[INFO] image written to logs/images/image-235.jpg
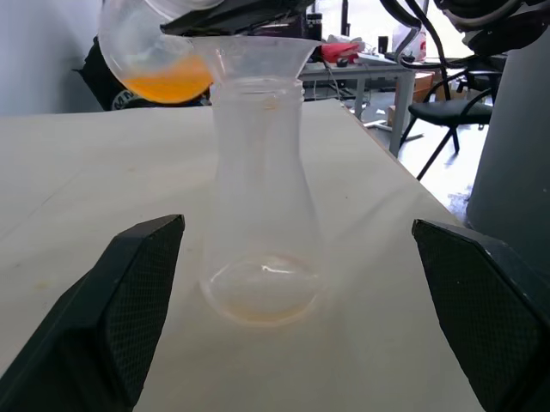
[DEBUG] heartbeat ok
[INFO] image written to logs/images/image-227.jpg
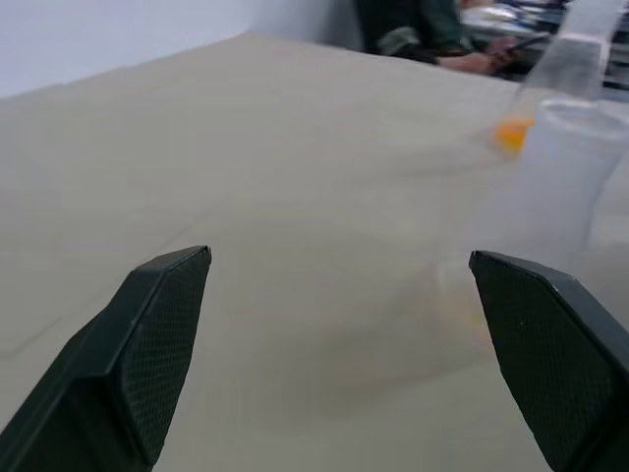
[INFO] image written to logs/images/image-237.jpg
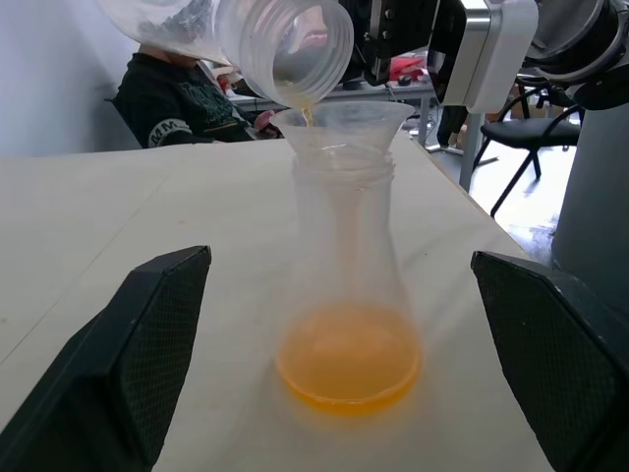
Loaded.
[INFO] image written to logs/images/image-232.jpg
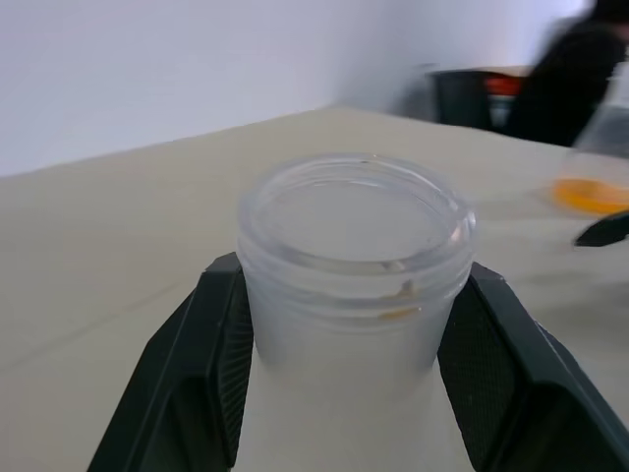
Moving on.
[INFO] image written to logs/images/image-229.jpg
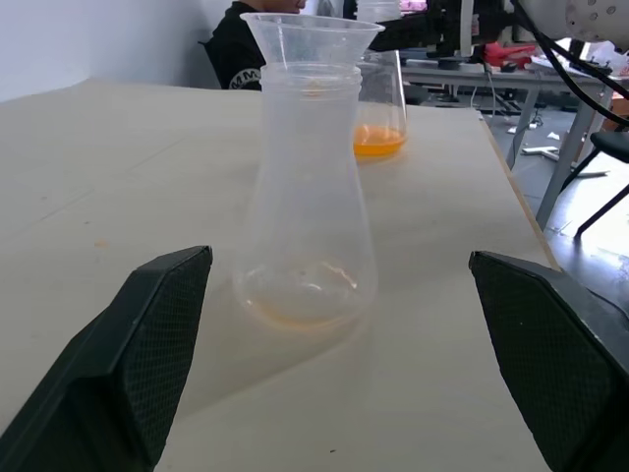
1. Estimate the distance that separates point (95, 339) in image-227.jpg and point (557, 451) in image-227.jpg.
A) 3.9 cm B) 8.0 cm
B)
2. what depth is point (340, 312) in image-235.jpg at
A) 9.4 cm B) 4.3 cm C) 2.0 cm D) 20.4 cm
D)
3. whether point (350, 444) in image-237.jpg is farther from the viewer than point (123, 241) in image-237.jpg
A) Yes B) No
B)
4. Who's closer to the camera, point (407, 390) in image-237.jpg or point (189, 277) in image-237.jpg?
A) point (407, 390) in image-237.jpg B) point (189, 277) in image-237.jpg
B)
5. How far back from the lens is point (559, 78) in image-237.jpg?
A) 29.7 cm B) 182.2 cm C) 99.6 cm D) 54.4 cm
A)
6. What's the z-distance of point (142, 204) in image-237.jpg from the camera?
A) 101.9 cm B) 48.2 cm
B)
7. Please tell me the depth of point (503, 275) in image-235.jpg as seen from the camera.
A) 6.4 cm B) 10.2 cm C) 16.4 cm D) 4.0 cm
A)
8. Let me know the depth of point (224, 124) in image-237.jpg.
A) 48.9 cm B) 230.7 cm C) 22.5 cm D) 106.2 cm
D)
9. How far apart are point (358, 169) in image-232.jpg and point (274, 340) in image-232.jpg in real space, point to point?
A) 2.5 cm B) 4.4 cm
B)
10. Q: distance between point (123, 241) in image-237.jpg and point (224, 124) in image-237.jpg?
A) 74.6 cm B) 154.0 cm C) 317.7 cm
A)
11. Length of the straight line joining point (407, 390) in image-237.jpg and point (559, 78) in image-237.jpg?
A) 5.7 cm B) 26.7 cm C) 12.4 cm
B)
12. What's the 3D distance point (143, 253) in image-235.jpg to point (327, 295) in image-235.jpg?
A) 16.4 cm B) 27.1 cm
A)
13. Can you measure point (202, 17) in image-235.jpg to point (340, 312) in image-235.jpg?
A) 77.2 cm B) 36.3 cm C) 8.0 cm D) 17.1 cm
D)
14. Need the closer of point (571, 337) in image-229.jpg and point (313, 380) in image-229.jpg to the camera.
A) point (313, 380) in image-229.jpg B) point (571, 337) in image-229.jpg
B)
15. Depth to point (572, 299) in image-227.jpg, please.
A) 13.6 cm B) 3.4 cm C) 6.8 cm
C)
